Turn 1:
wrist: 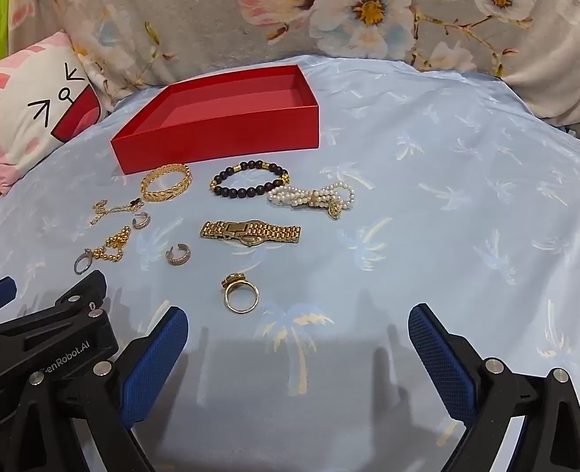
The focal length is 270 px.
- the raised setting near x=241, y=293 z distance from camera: 163mm
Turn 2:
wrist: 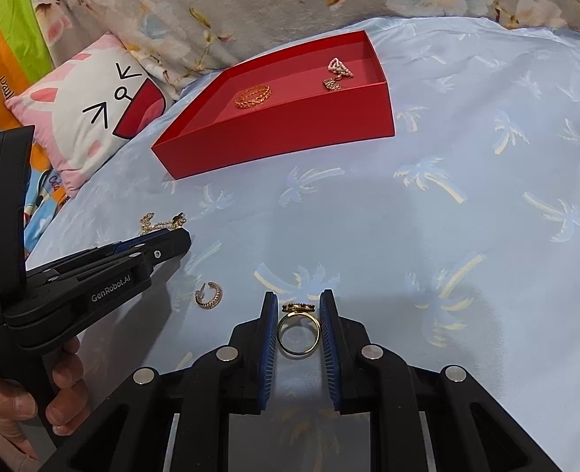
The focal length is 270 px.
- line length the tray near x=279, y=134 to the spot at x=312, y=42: 241mm
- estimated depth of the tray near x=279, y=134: 228mm
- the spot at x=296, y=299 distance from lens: 146mm
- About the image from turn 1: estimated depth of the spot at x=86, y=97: 488mm
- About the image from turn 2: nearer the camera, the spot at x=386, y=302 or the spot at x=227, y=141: The spot at x=386, y=302
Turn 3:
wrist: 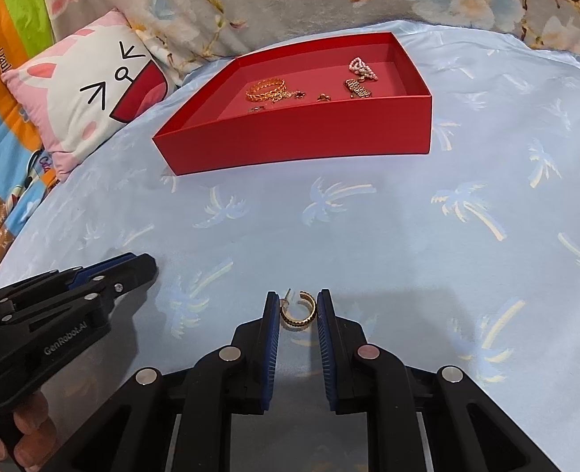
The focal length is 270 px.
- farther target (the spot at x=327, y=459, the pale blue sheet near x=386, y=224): The pale blue sheet near x=386, y=224
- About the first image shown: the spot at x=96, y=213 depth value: 240mm
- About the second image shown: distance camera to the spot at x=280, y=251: 171mm
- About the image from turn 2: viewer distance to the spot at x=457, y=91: 219mm
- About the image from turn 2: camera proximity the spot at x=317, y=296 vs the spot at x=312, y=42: The spot at x=317, y=296
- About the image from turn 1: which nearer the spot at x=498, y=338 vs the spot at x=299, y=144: The spot at x=498, y=338
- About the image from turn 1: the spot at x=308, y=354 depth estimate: 133mm
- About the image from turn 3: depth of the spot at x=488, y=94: 216mm
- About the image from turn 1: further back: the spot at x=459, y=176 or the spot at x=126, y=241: The spot at x=459, y=176
